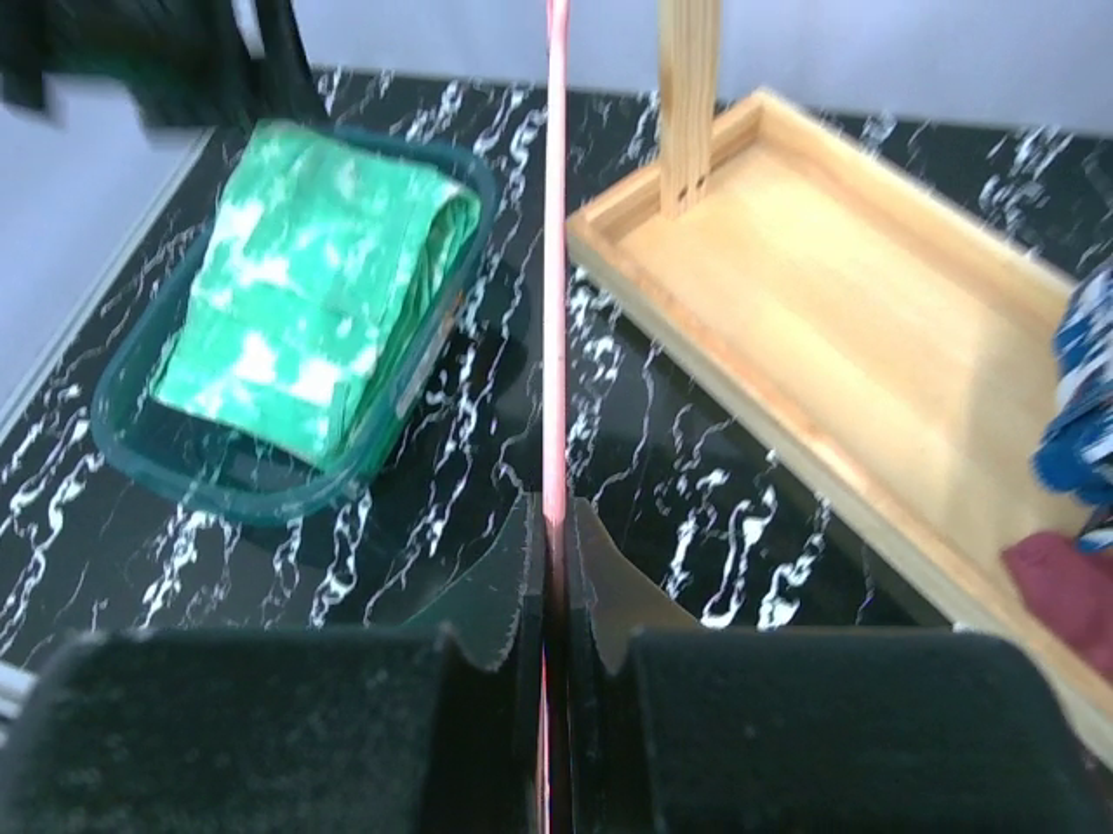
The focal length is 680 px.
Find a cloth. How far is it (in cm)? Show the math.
Position in the image: (338, 238)
Edges: (259, 437), (371, 154)
Apparent size = sqrt((371 - 259)^2 + (437 - 154)^2) = 304 px
Actual size: about 24.6 cm
Depth = focal length * actual size / apparent size = 680 * 24.6 / 304 = 55.0 cm
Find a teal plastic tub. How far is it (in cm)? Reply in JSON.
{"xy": [202, 464], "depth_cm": 59.2}
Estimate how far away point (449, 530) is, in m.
0.533
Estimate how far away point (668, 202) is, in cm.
61.9
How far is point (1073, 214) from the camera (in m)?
0.583
